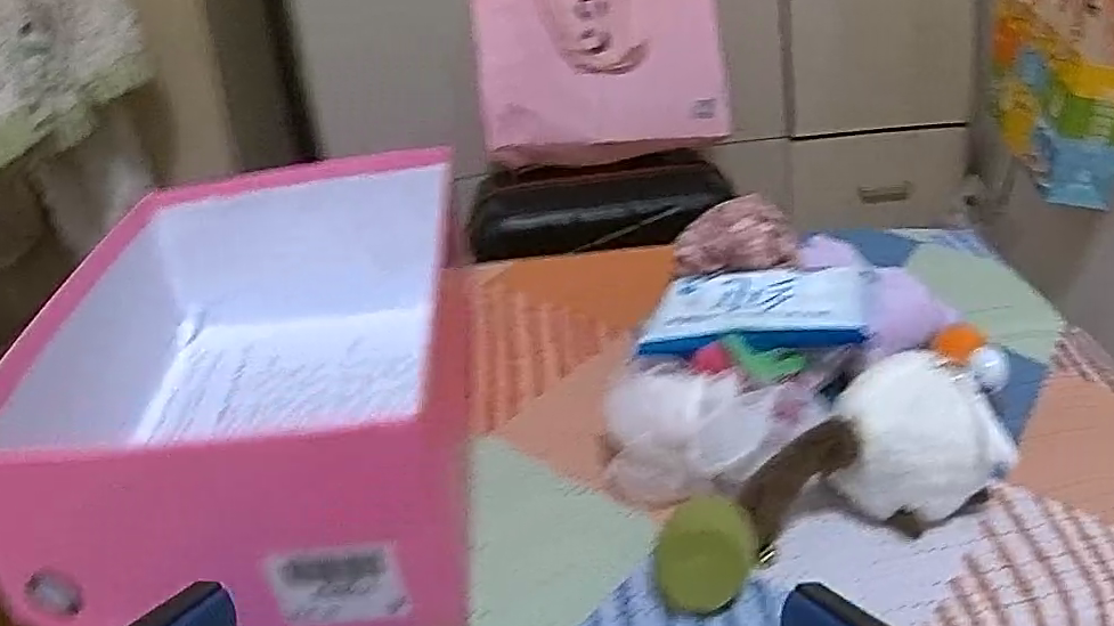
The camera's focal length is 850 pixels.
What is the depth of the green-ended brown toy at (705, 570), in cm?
33.6
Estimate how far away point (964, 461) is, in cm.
31.8
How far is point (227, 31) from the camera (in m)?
1.227
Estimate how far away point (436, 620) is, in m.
0.321
